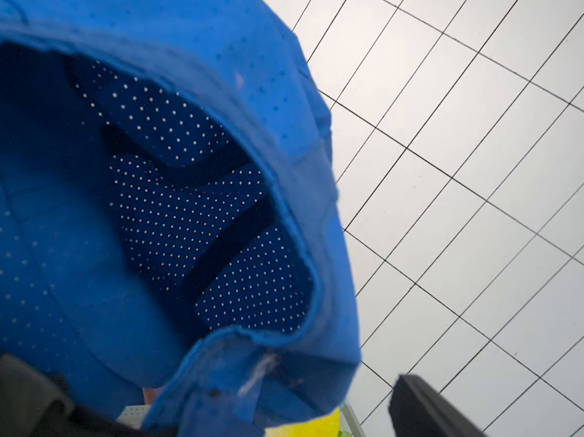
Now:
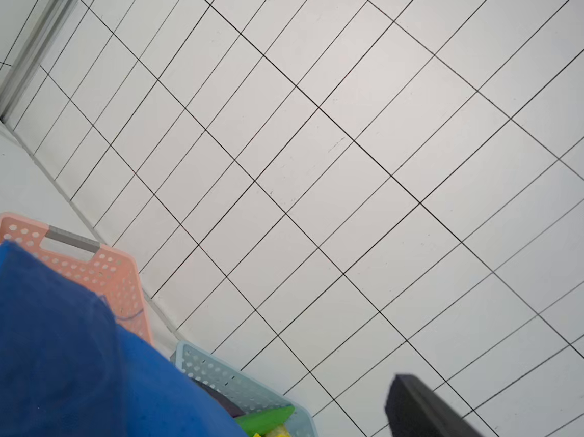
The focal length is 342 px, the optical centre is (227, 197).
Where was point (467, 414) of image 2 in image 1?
[485, 344]
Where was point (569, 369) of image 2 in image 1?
[575, 280]
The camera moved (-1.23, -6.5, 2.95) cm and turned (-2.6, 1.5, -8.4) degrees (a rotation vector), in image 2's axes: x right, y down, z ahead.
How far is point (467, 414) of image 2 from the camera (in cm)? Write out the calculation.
Match in image 1: (485, 344)
Lens distortion: small, but non-square pixels can throw off triangulation
Depth by eye: about 51.7 cm
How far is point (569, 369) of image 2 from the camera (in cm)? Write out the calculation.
Match in image 1: (575, 280)
Lens distortion: small, but non-square pixels can throw off triangulation
Depth by eye: about 47.5 cm
